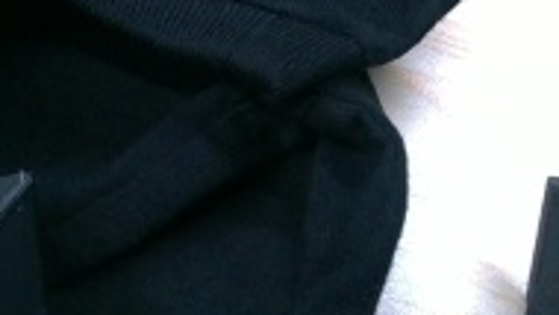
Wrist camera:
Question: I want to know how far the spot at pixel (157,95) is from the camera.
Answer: 10.3 centimeters

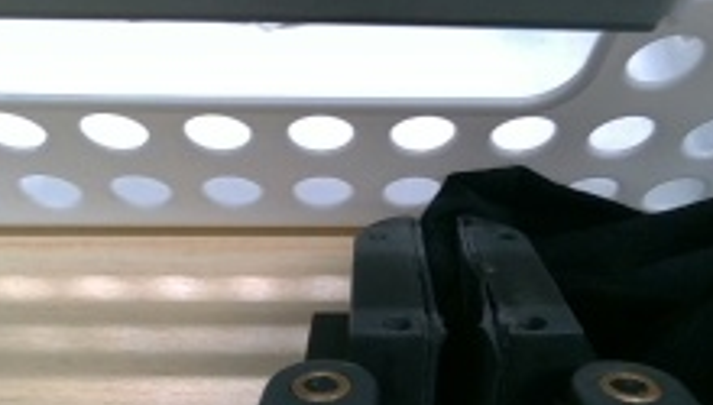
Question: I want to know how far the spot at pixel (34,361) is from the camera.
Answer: 13.0 centimeters

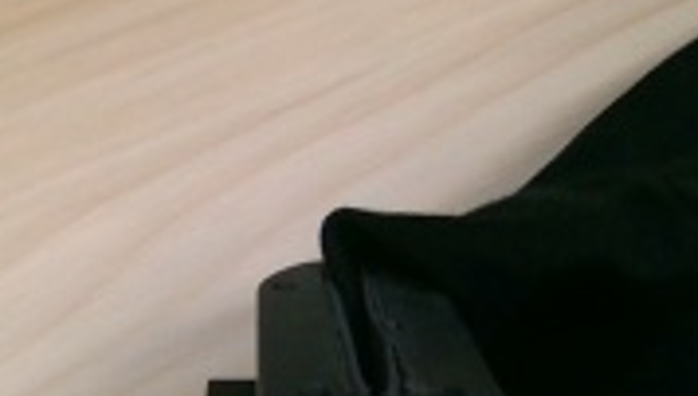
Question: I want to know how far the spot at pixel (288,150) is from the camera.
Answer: 17.1 centimeters

